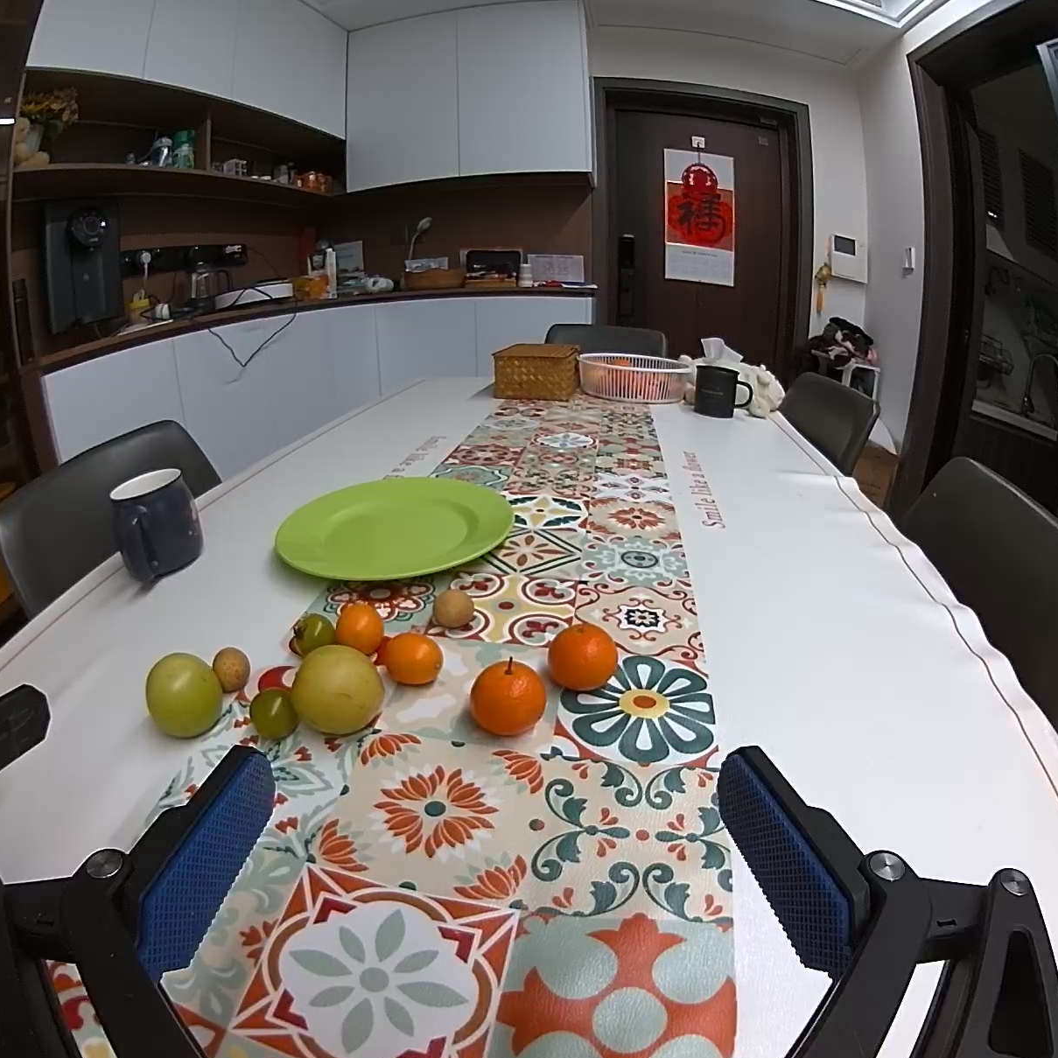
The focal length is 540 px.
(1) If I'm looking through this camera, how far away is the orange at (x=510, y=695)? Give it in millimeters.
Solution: The depth is 274 mm.
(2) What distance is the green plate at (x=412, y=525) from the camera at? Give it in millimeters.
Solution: 512 mm.
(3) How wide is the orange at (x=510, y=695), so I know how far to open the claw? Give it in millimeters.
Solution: Just about 40 mm.
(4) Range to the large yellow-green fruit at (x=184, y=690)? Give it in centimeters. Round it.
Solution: I'd say 27 cm.
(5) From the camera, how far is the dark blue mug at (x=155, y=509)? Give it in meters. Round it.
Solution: I'd estimate 0.42 m.
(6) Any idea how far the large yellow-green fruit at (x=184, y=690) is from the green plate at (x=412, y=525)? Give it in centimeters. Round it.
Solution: About 29 cm, straight-line.
